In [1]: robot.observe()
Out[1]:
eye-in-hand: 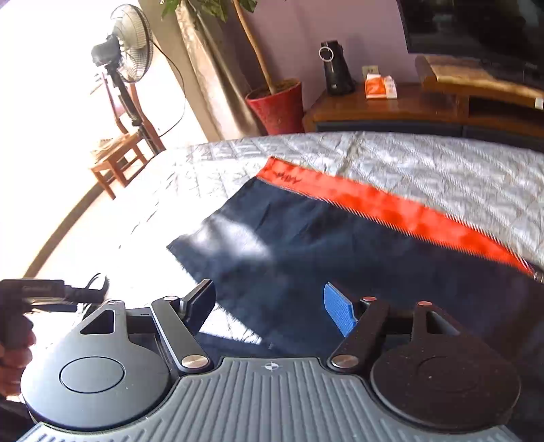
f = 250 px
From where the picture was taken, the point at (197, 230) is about 15.5in away.
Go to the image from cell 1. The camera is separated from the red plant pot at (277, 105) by 36.8in.
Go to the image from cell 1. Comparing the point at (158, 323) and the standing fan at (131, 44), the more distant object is the standing fan at (131, 44).
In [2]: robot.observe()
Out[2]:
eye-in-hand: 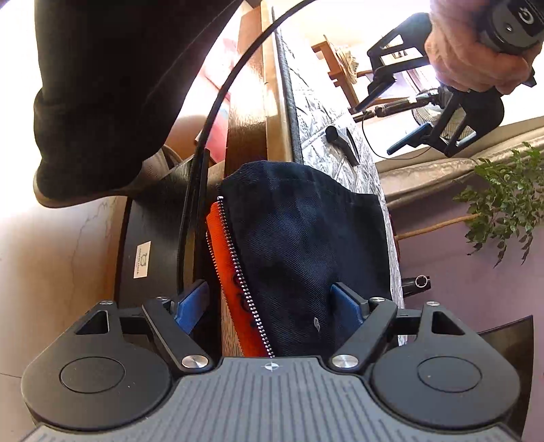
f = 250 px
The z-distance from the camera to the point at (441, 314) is 2.8in.
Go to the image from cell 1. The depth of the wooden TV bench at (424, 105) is 28.3in.
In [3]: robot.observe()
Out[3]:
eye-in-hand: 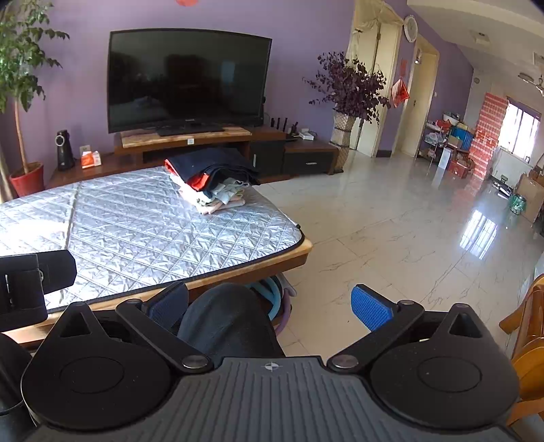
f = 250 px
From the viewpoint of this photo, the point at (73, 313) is 2.6in away.
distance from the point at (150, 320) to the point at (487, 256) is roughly 88.8in
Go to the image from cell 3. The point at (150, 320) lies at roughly 2.9in from the camera.
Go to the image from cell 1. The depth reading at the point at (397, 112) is 29.2in.
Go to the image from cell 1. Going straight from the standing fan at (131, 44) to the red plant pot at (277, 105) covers 29.4in.
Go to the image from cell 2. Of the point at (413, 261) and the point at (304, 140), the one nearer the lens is the point at (304, 140).
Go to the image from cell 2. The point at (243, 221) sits 5.3in from the camera.
